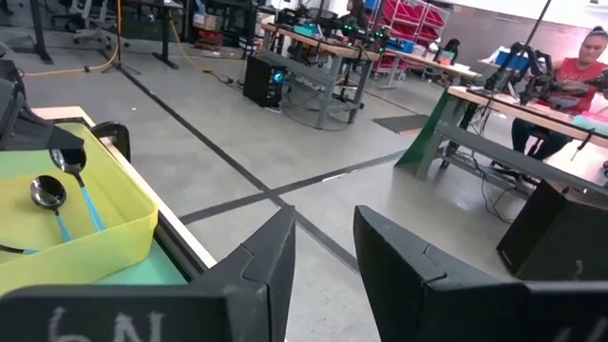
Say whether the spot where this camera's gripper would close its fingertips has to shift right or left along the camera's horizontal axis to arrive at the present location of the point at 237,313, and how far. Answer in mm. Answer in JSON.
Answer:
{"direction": "left", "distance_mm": 18}

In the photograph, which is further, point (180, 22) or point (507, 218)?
point (180, 22)

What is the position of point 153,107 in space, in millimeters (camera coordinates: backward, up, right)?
(-2825, 554, -1365)

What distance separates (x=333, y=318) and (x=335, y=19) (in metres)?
2.899

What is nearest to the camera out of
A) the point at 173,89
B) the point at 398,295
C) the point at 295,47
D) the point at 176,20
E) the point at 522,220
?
the point at 398,295

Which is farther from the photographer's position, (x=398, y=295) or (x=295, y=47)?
(x=295, y=47)

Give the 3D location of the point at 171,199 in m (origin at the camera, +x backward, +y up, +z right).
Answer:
(-1.749, -0.176, -0.741)

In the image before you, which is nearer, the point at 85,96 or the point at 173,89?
the point at 85,96

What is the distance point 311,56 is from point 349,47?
2.045 feet

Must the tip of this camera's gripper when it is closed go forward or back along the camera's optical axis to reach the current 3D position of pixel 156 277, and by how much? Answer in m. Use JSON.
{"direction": "forward", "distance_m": 0.224}

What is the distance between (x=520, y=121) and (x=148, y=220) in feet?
10.957

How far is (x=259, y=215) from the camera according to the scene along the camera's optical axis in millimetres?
1808

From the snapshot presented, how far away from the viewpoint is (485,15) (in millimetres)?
5072

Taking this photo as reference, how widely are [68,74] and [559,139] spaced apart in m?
4.709

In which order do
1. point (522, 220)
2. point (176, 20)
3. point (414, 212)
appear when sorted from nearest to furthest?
point (522, 220) < point (414, 212) < point (176, 20)

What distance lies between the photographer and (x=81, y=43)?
13.246 ft

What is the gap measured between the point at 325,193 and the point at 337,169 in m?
0.408

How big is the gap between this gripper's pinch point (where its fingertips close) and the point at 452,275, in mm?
51

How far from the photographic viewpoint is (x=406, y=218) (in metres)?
2.118

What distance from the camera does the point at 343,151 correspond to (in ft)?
9.476

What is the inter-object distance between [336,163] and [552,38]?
4339 mm

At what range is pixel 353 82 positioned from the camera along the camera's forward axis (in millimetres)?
3720

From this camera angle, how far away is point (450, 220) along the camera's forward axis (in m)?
2.216

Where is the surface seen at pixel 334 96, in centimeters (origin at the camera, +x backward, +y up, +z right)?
(-370.2, 85.9, 39.7)

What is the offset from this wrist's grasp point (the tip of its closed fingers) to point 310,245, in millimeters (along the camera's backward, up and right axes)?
(-1565, -402, 35)

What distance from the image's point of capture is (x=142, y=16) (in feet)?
13.929

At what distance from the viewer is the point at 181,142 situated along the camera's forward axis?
2.364 meters
